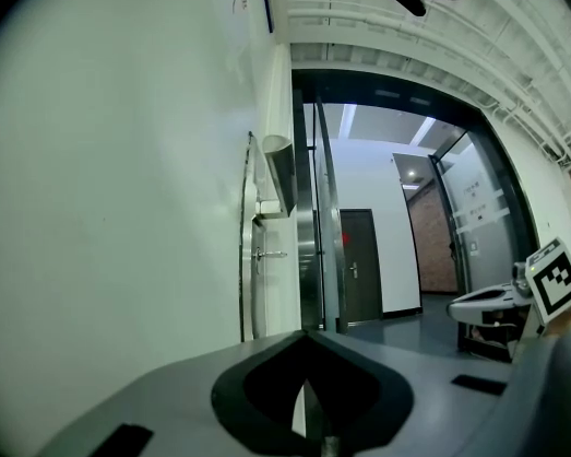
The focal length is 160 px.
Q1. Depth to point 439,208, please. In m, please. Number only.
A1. 2.936

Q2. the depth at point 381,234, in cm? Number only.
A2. 305.2

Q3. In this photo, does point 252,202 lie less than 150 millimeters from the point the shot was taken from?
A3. no

